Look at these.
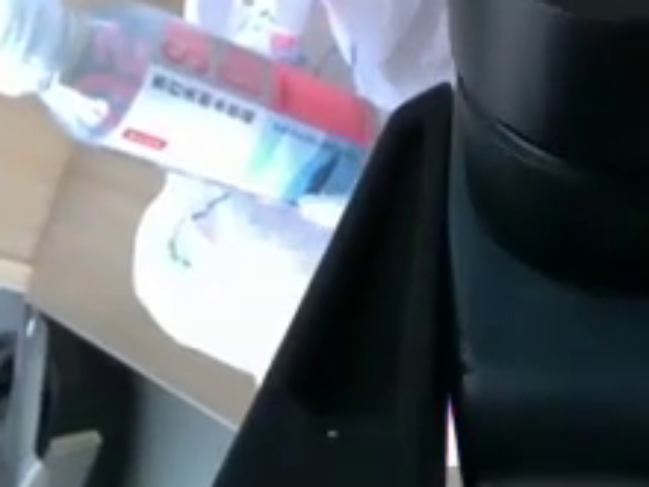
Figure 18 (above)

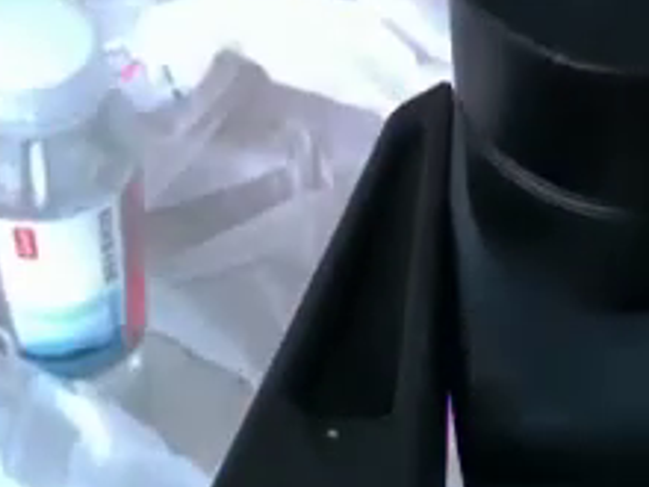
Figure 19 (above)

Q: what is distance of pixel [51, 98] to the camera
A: roughly 0.258 m
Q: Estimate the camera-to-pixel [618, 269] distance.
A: roughly 0.085 m
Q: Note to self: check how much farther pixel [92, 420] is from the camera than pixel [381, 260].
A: roughly 0.234 m
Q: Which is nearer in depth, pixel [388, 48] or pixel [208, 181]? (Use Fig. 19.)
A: pixel [388, 48]
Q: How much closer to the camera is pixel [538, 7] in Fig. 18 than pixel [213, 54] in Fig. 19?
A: 0.333 m
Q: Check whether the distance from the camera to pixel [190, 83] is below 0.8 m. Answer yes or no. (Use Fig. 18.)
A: yes
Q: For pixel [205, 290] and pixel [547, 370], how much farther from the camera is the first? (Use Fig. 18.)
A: roughly 0.322 m
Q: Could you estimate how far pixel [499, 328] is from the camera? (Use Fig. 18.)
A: roughly 0.091 m
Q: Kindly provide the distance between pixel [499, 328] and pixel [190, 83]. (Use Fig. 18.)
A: roughly 0.280 m
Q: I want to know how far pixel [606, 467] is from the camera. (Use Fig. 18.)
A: roughly 0.089 m
